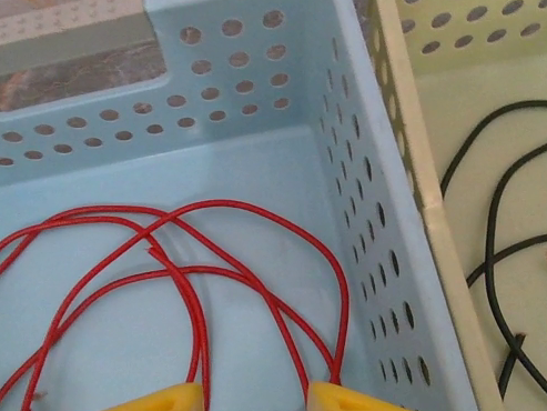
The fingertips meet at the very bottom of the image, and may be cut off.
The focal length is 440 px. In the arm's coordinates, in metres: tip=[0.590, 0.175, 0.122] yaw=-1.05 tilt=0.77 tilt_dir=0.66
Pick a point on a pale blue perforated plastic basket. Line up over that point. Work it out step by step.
Pale blue perforated plastic basket: pixel (317, 88)
Spot straight below the gripper: (285, 390)
Error right in the image ≈ 0.018 m
Error up in the image ≈ 0.115 m
Image right, in the arm's axes = (cos(yaw), sin(yaw)) = (cos(-1.05), sin(-1.05)) = (0.498, -0.867)
Image up, in the arm's axes = (-sin(yaw), cos(yaw)) = (0.867, 0.498)
Move = error right * image right + error up * image up = 0.018 * (0.498, -0.867) + 0.115 * (0.867, 0.498) = (0.109, 0.042) m
Target = tip + move = (0.590, 0.175) + (0.109, 0.042) = (0.699, 0.217) m
Length of the move = sqrt(0.109^2 + 0.042^2) = 0.117 m
Lined up before the move (within 0.02 m)? 0.117 >= 0.02, so no
